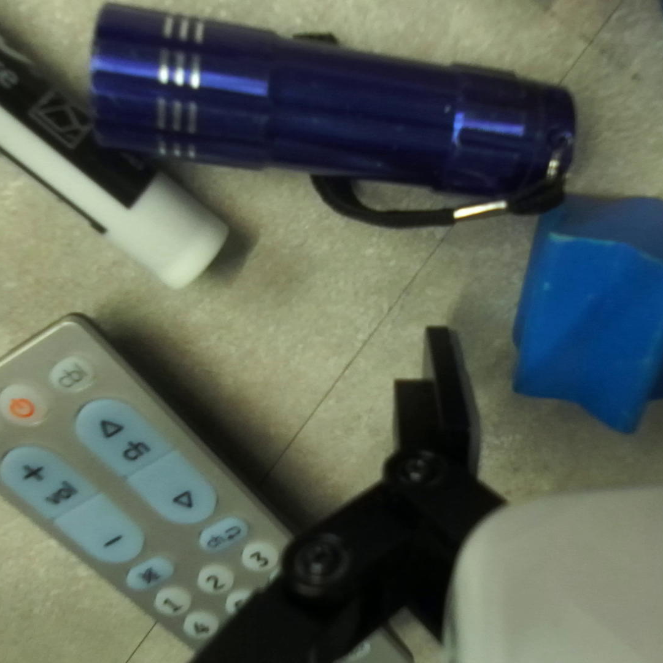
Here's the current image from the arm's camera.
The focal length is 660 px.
If the photo is rotated 180 degrees, on which side of the remote control does the blue star-shaped block at pixel <607, 308> appear, right or left?

Left

Filling the blank in 'the blue torch is to the ___ of the blue star-shaped block at pixel <607, 308>', which word makes it true, right or left?

Left

If a gripper meant to grasp the leftmost of the blue torch or the remote control in the image slipped onto the other one, which did it end up grasping?

The blue torch

